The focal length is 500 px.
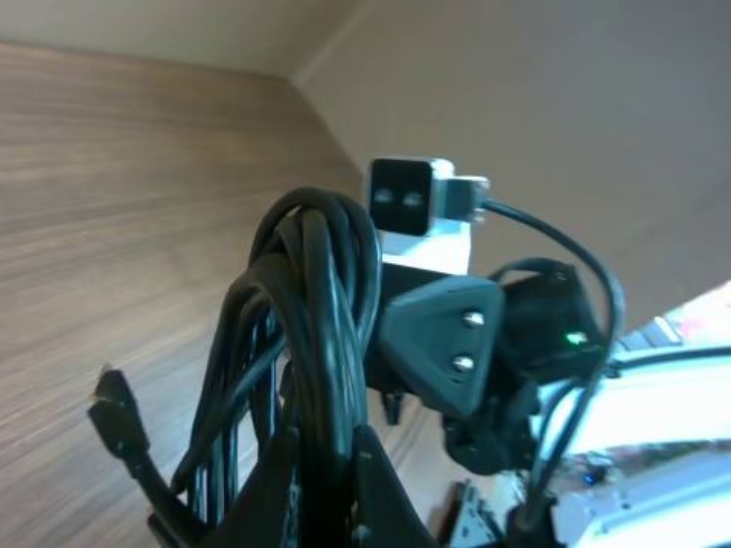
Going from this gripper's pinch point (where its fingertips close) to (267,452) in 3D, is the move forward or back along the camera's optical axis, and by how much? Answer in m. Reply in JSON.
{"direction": "back", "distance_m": 0.017}

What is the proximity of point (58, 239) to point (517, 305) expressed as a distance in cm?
38.7

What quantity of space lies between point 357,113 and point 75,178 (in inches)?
25.28

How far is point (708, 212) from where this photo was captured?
2.691 feet

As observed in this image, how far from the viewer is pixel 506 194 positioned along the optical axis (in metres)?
0.937

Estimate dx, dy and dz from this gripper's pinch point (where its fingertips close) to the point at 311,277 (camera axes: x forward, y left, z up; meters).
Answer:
(0.008, 0.003, 0.033)

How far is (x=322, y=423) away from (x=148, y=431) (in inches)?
14.06

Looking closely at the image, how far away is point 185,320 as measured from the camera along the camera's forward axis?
478 mm

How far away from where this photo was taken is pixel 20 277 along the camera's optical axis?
376mm

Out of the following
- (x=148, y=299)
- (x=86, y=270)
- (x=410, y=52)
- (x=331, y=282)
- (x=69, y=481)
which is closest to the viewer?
(x=331, y=282)

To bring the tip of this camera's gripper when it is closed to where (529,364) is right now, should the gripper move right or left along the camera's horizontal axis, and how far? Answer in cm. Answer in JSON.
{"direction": "right", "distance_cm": 11.1}

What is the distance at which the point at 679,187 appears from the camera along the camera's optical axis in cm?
82.9

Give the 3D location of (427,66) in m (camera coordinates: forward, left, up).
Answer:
(0.932, -0.113, 0.388)

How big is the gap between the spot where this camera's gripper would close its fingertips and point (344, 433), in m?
0.008

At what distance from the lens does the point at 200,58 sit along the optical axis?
2.494ft

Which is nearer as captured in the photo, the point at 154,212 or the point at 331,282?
the point at 331,282

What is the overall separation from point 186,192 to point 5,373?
0.308 m

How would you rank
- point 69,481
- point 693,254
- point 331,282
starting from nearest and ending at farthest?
point 331,282, point 69,481, point 693,254

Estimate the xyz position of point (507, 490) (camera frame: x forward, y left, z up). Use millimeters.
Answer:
(749, -210, -323)

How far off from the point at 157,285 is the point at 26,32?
0.326 m

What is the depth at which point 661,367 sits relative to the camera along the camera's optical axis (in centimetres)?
34.0

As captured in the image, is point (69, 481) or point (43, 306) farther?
point (43, 306)

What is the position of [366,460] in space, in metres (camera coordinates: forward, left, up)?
(0.077, 0.000, -0.029)

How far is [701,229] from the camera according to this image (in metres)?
0.830

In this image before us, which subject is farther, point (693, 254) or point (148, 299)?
point (693, 254)

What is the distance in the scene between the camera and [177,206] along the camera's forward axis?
560mm

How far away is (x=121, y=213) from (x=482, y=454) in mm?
406
